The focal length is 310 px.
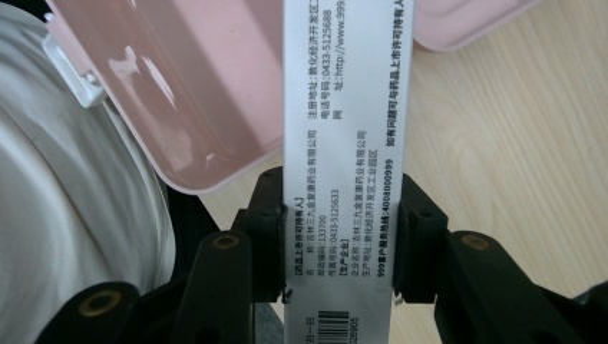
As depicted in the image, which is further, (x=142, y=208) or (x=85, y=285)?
(x=142, y=208)

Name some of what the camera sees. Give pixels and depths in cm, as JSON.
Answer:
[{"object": "pink box", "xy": [194, 93], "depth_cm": 29.8}]

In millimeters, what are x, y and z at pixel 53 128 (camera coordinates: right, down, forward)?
(-225, -40, 279)

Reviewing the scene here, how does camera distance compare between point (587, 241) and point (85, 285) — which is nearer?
point (85, 285)

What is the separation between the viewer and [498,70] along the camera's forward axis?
0.303 m

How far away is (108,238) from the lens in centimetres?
30.6

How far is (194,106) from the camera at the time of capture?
0.980 feet

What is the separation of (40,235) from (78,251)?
0.031 metres

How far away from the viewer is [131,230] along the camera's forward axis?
327 mm

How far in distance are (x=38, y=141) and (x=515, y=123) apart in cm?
44.8

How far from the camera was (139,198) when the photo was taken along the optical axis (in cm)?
33.6

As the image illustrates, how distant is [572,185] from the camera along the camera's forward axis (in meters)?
0.323

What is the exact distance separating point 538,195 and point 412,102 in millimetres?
169

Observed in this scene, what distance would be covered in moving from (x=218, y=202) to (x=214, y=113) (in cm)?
8.8

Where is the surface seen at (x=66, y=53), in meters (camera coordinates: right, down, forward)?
(-0.131, -0.066, 0.172)

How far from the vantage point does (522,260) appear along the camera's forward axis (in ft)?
1.100

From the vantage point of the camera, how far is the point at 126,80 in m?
0.199
